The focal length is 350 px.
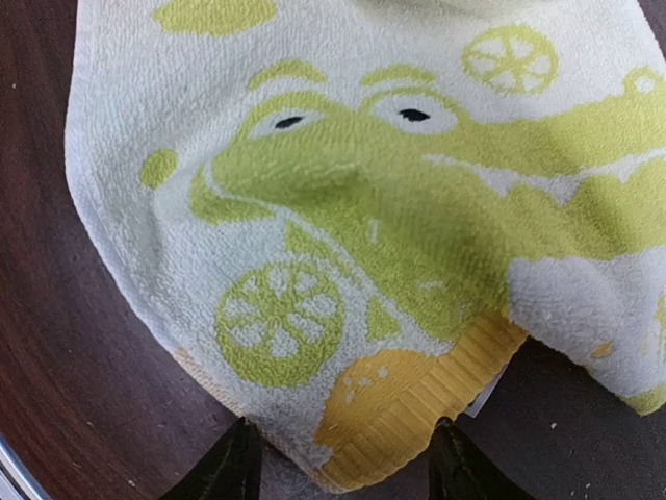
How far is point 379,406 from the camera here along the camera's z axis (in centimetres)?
9.4

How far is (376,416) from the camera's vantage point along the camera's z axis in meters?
0.094

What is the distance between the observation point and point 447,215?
73 mm

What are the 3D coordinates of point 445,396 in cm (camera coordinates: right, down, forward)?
(3.1, 4.3, 9.4)

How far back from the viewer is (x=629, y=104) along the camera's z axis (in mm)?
78

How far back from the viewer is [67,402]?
9.6 cm

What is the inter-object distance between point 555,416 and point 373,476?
0.076m

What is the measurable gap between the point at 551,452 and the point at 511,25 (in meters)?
0.158

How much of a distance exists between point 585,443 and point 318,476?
0.116m

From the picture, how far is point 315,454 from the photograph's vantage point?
0.094 m

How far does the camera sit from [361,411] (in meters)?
0.094

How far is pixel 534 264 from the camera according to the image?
6.8cm

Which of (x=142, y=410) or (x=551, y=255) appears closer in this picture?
(x=551, y=255)

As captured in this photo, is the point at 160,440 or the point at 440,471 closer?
the point at 440,471

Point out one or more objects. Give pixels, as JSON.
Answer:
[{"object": "green towel", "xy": [343, 208]}]

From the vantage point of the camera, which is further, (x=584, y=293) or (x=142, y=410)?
(x=142, y=410)

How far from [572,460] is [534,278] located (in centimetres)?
11.3

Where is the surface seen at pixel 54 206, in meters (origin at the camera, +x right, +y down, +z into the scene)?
(-0.101, -0.015, 0.097)
